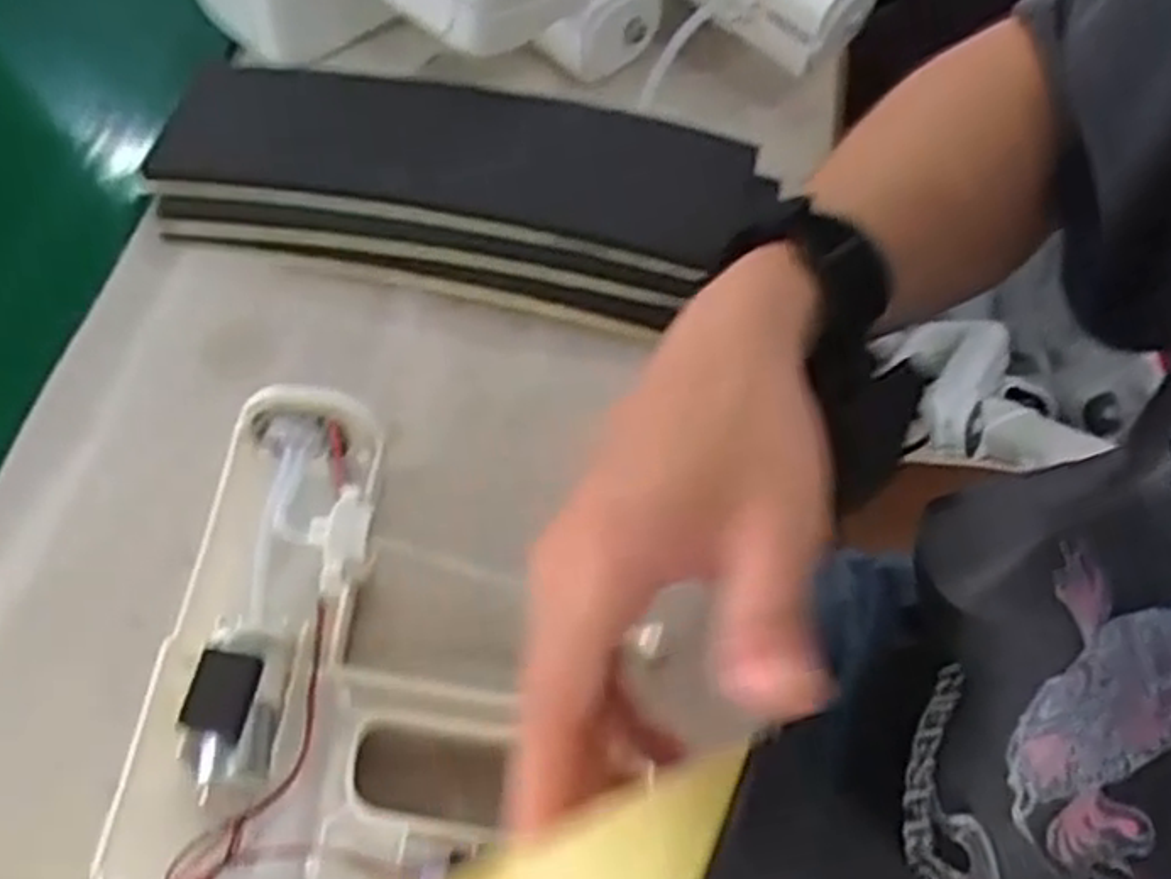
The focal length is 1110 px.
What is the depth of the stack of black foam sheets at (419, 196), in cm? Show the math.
Edge pixels: (163, 128), (731, 237)
Real span ≈ 28.8 cm
Span in the image = √((731 - 163)² + (237 - 128)²) = 578 px
Distance from the camera = focal length · real span / span in the image = 1110 · 28.8 / 578 = 55.3 cm
